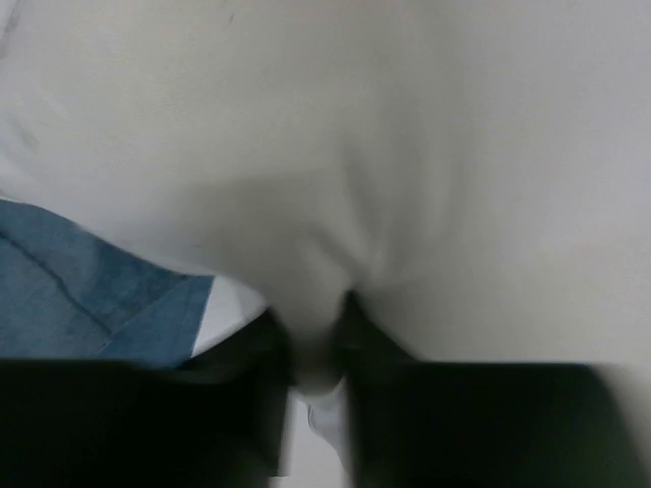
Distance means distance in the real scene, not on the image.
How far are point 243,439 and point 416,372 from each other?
0.123 feet

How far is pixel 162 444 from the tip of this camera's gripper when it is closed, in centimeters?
11.3

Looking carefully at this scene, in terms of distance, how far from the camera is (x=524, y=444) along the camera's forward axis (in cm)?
3.0

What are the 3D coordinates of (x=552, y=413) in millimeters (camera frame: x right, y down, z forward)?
(17, 14, 31)

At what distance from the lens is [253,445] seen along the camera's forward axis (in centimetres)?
6.3

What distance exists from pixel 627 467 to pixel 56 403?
0.04 metres

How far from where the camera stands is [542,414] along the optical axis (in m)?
0.03

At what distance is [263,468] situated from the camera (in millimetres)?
74

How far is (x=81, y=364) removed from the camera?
34 mm

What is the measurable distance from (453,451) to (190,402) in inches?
1.10

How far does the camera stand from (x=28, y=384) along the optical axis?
33mm

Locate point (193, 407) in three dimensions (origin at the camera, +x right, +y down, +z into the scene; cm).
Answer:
(-1.6, 1.8, 4.4)

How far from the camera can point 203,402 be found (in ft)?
0.15

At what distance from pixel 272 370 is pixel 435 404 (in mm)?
49

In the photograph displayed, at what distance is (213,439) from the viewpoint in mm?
51

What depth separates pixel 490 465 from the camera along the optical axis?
29mm

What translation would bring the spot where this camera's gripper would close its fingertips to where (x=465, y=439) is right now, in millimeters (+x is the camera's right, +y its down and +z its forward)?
(16, -4, -119)

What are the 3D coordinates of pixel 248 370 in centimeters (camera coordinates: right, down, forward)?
(-1.5, 2.3, 7.1)
